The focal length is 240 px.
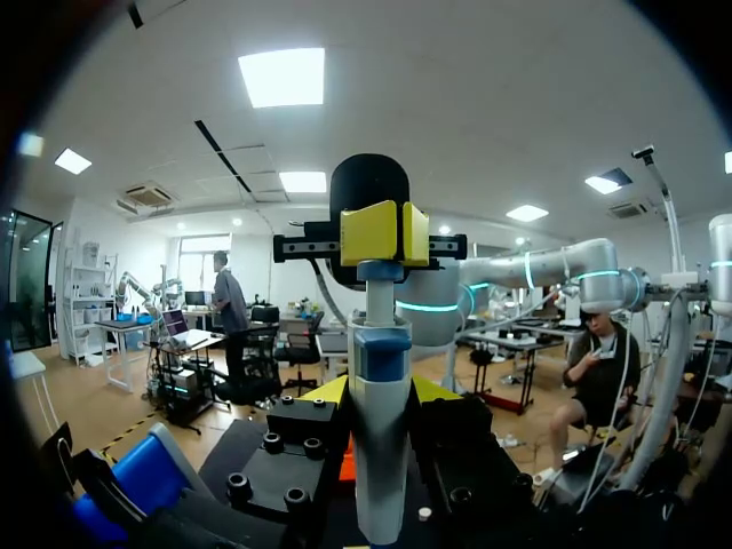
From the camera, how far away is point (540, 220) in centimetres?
394.7

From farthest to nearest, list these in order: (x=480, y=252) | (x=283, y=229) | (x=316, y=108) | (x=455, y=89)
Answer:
(x=480, y=252)
(x=283, y=229)
(x=316, y=108)
(x=455, y=89)

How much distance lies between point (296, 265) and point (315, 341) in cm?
282.8

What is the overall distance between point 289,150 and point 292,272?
10.540 feet

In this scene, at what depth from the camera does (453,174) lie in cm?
271.2

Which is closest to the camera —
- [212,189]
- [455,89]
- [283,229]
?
[455,89]

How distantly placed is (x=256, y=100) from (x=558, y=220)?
518.1 cm

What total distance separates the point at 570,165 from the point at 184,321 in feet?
14.422

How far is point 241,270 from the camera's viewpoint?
477.9 centimetres

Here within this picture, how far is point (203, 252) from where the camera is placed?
4.699m

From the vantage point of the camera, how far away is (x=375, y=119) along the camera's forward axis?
68.79 inches

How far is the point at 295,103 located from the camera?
4.560 ft

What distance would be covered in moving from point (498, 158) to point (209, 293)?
5976mm

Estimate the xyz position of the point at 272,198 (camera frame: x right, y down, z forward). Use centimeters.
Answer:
(-165.3, -138.9, 340.5)

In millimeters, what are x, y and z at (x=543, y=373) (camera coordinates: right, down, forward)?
(2521, 1321, 2886)

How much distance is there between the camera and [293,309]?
13.813 feet

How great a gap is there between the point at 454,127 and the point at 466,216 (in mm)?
2595

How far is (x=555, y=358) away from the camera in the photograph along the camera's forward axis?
3405 mm

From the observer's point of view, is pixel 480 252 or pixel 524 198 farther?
pixel 480 252

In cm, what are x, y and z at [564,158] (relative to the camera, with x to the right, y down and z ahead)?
(207.1, -142.2, 180.9)

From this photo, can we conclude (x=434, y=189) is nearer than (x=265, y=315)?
No

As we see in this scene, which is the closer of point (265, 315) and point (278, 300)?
point (265, 315)

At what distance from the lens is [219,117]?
135.4 cm
